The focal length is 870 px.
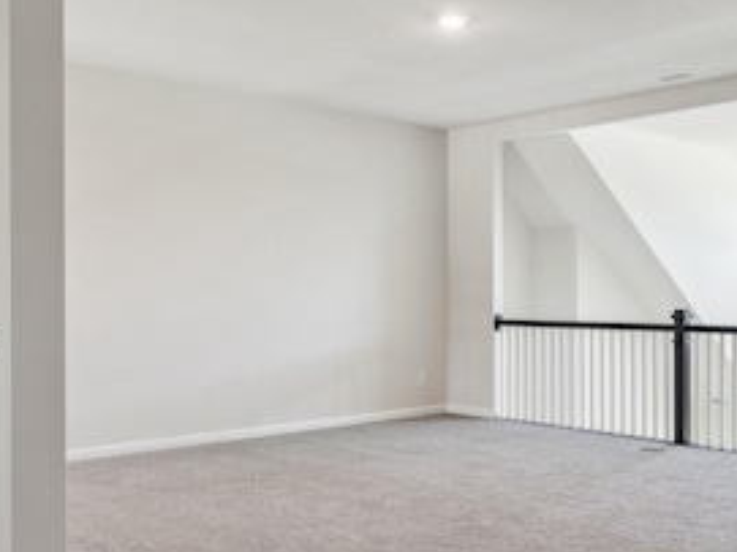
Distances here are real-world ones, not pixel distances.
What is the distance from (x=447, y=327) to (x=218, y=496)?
3.36m

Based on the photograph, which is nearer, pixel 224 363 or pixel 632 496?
pixel 632 496

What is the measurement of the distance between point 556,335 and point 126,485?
3.68 m

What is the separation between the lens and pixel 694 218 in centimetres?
843

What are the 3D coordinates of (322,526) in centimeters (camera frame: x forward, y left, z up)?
(408, 20, -116)

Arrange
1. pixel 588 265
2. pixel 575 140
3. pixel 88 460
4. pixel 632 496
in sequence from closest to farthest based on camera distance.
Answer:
1. pixel 632 496
2. pixel 88 460
3. pixel 575 140
4. pixel 588 265

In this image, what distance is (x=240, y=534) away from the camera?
3.99 metres

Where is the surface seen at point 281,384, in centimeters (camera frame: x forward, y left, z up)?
(660, 63, -81)

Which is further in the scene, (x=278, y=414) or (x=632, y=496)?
(x=278, y=414)

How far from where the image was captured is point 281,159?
664 centimetres

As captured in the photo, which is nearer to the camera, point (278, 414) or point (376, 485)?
point (376, 485)

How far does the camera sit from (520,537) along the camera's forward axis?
3811mm

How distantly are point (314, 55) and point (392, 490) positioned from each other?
2.65m

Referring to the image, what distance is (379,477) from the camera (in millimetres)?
5075

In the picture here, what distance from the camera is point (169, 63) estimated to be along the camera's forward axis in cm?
566

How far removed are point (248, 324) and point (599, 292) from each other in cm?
408

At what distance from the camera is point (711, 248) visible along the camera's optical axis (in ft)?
28.3

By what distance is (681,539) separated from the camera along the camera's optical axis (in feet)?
12.1

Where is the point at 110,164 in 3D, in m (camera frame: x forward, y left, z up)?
(5.80, 1.64, 0.72)

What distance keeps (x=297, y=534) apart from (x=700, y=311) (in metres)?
5.83

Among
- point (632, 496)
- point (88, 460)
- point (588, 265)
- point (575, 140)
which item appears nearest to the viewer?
point (632, 496)

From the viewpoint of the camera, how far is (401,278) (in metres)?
7.35

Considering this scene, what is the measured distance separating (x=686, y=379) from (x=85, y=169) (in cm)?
428
